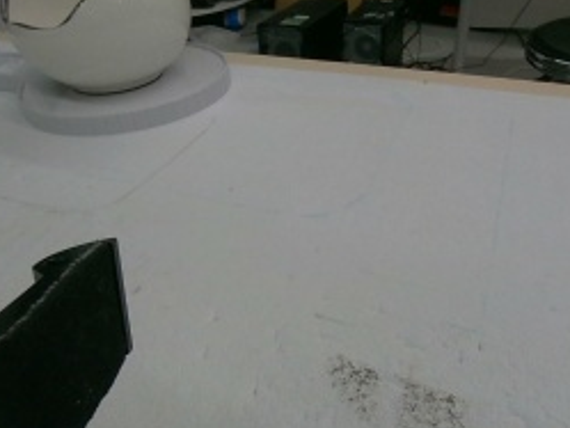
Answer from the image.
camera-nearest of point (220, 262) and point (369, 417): point (369, 417)
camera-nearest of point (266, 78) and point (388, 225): point (388, 225)
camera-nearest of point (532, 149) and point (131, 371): point (131, 371)
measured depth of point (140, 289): 229 mm
